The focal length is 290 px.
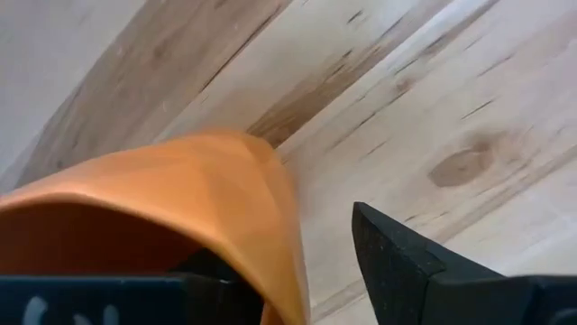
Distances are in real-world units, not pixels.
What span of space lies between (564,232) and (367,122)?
0.118 metres

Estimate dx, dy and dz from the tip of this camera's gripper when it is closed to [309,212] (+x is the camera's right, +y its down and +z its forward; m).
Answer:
(0.000, 0.006, 0.045)

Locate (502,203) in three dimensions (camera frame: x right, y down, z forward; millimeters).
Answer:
(107, 19, 145)

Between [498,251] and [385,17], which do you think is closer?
[385,17]

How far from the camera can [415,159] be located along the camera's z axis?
14.1 cm

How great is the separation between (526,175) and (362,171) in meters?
0.078

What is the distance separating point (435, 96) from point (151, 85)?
13.3 cm

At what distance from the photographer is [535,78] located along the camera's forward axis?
0.126m

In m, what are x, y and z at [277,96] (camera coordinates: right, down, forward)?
(-0.006, -0.032, 0.137)

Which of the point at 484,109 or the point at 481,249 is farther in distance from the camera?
the point at 481,249

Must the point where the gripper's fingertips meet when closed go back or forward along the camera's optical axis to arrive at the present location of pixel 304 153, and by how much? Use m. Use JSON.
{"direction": "forward", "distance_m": 0.035}

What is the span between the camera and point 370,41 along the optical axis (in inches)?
4.97

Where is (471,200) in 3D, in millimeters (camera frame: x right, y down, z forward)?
(91, 18, 146)

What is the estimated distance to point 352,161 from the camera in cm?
14.4

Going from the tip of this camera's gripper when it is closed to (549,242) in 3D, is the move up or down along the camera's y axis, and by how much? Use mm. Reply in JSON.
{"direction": "down", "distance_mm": 21}

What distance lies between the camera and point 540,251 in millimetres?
152

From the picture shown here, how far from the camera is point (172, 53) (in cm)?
13.4

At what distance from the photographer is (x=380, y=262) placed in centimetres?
8.0

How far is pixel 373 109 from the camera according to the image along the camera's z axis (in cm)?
13.6

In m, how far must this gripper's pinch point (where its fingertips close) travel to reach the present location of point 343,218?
0.050

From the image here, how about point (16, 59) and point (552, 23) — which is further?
point (16, 59)

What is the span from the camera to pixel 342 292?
17.0cm

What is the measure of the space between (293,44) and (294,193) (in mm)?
72

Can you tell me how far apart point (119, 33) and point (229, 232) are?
11.8 cm

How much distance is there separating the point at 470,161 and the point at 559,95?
45 millimetres
